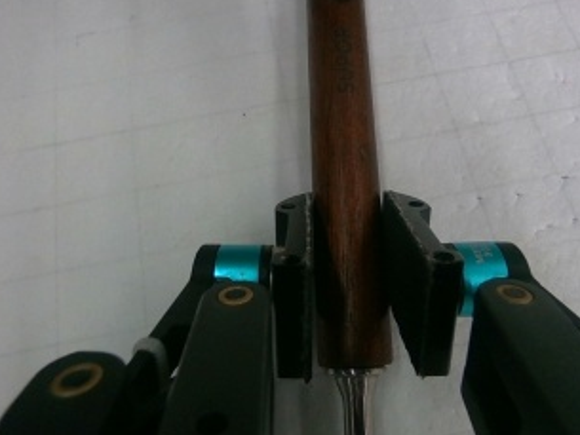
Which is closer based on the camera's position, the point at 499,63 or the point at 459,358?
the point at 459,358

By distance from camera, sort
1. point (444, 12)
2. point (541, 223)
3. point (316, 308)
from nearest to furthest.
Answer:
point (316, 308), point (541, 223), point (444, 12)

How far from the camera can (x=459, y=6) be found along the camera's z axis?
133 millimetres

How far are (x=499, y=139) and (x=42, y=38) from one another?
0.492ft

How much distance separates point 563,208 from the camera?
110 millimetres

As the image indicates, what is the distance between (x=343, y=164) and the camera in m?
0.090

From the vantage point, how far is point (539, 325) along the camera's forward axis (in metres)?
0.058

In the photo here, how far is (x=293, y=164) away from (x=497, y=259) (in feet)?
0.212

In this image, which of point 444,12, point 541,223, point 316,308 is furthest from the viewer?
point 444,12

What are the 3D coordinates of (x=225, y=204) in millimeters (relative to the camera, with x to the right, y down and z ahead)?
(-18, -4, 117)

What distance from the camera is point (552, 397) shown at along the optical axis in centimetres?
4.7

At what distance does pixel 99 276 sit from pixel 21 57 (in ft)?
0.267

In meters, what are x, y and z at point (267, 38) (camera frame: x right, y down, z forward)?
(-0.007, -0.058, 0.134)

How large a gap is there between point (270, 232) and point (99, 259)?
47mm

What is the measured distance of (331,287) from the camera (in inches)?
3.32

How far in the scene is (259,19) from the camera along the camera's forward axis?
136 millimetres

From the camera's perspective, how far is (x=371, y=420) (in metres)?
0.085

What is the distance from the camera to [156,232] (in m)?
0.116

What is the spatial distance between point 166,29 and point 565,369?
0.141m

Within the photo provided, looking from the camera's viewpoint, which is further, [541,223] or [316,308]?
[541,223]

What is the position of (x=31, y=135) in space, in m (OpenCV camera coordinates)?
(-0.079, -0.025, 0.128)

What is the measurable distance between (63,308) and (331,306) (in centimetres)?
7.4

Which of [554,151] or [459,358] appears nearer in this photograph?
[459,358]
